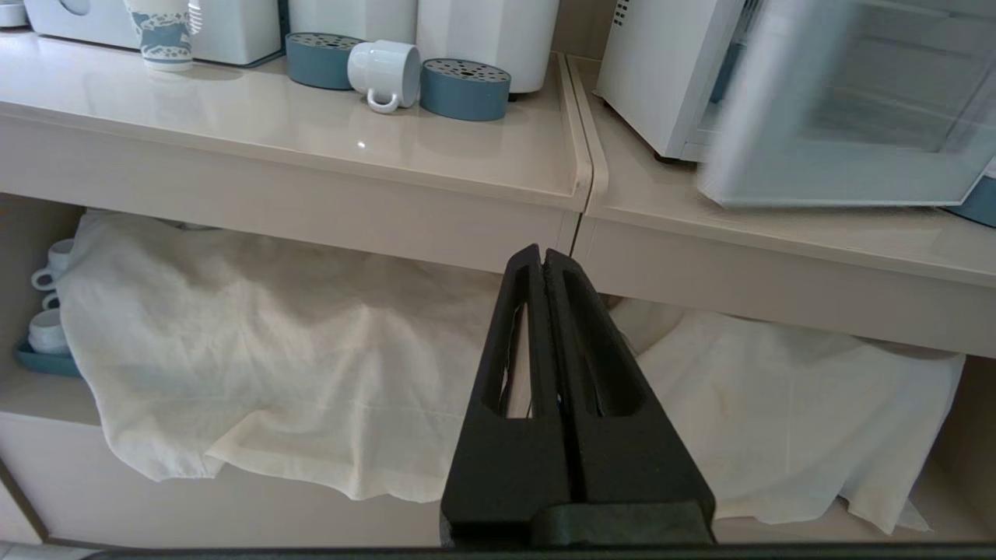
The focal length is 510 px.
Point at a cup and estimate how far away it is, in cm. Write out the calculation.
Position in the image: (385, 63)
Edge pixels: (379, 112), (386, 40)
Span in the image = sqrt((386 - 379)^2 + (112 - 40)^2) = 72 px
Real span: about 8.4 cm
Distance = focal length * real span / span in the image = 510 * 8.4 / 72 = 59.5 cm
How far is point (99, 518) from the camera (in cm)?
89.8
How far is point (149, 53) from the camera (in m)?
0.62
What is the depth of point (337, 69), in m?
0.66
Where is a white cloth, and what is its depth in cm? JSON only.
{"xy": [278, 352], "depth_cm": 75.6}
